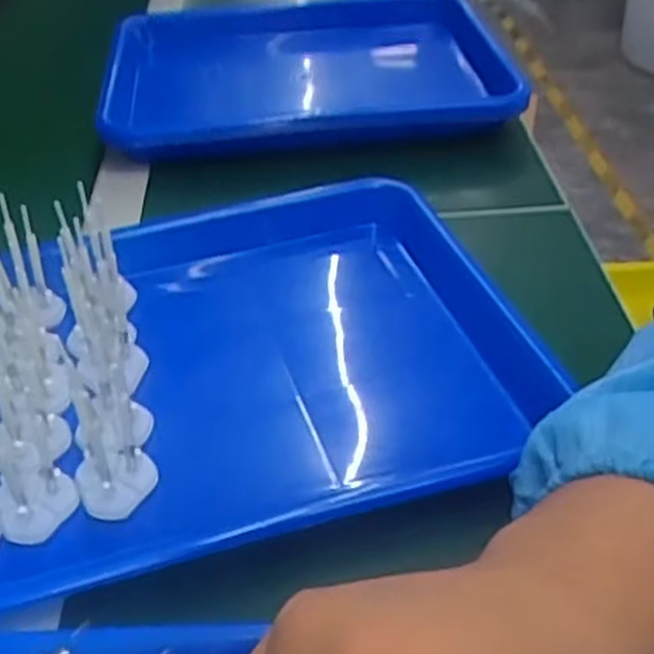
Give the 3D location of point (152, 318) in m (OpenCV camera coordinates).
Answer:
(-0.104, -0.005, 0.479)

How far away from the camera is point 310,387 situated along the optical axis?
0.441 meters

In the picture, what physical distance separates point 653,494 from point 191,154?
0.459 meters

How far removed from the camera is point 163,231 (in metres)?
0.509

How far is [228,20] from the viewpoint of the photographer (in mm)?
806

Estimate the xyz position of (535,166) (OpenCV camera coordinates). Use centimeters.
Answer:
(15.6, -12.1, 62.3)

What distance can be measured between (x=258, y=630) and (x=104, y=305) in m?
0.211

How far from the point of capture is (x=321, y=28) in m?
0.788

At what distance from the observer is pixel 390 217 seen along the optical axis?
54.8cm

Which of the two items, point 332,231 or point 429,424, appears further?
point 332,231

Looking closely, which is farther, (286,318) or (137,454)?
(286,318)

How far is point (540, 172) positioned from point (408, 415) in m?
0.281

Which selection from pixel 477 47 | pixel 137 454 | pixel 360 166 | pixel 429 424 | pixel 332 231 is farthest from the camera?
pixel 477 47

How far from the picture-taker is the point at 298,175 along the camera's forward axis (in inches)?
26.35

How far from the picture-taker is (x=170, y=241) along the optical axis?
1.675ft

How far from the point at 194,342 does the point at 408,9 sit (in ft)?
1.546

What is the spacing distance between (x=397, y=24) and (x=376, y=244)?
1.089 feet

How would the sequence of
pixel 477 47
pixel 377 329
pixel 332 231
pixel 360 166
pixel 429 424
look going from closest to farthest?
pixel 429 424 < pixel 377 329 < pixel 332 231 < pixel 360 166 < pixel 477 47

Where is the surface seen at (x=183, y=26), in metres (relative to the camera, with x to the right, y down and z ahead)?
(-0.139, -0.291, 0.776)

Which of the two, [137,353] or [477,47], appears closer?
[137,353]

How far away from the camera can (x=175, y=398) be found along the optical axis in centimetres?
43.3

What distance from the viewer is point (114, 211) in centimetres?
65.4

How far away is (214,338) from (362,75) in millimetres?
460
